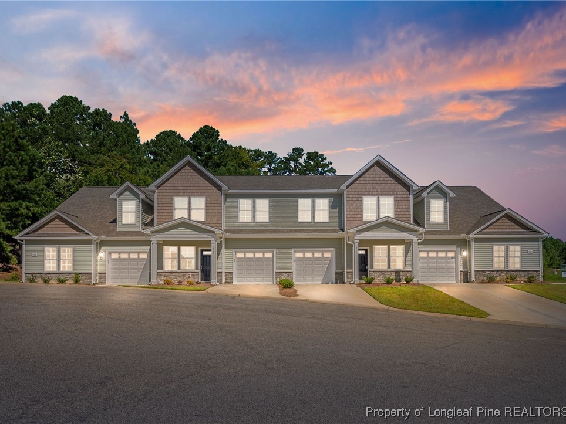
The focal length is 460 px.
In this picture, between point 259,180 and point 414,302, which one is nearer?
point 414,302

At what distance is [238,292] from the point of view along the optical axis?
2344 cm

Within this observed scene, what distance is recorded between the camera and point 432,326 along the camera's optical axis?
14759 mm

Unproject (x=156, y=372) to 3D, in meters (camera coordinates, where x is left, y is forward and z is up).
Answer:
(2.42, 8.83, -3.07)

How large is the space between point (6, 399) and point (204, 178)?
23221mm

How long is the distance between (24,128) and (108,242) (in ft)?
138

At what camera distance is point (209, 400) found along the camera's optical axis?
7.32 metres

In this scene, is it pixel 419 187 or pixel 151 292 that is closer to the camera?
pixel 151 292

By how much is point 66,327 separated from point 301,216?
19.1 metres

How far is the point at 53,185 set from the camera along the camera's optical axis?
1871 inches

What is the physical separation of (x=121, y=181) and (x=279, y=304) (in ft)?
143

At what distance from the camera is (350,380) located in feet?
27.8

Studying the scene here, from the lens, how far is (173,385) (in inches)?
318

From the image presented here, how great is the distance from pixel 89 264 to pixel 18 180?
1124cm

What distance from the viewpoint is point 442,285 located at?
90.7 feet

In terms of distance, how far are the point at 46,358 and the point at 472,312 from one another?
49.0ft

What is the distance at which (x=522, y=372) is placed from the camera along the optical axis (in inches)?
364

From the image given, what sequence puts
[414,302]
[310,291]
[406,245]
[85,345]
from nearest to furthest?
[85,345], [414,302], [310,291], [406,245]

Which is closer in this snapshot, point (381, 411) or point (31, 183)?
point (381, 411)

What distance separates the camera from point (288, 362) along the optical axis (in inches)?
381

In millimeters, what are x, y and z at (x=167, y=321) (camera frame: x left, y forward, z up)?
(3588, 14372, -3400)

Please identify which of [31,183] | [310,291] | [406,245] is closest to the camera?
[310,291]

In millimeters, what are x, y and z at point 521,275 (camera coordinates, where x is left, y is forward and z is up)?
(-15522, 29599, -4124)
